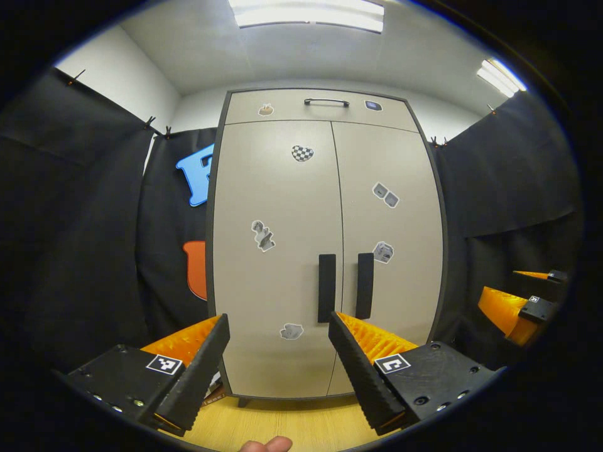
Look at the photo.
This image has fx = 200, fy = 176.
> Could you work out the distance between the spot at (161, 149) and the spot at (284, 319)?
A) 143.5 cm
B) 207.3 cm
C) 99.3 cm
C)
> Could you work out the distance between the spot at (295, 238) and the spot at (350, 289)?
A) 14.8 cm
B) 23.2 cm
A)
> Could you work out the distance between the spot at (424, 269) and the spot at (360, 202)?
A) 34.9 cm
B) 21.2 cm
B)
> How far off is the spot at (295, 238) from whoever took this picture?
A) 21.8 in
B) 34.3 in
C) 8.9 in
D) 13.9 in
D)
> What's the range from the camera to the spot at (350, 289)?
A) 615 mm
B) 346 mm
B)
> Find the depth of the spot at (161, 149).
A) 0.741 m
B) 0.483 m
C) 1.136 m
A)
